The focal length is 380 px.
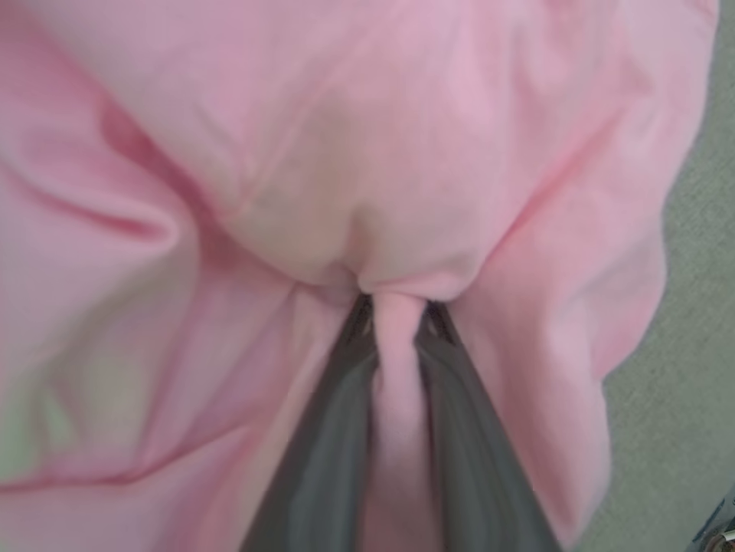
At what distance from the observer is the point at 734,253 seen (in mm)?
115

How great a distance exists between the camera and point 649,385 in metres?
0.111

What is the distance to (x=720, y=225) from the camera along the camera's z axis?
0.114 metres

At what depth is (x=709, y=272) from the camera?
4.47 inches

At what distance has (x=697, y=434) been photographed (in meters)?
0.116

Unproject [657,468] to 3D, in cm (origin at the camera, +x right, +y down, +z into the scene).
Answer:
(9.2, 6.1, 11.4)

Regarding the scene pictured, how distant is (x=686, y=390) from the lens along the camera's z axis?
0.114 m

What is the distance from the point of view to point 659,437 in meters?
0.113

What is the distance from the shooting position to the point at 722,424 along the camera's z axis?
118 mm

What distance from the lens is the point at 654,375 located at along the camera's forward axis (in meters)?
0.111
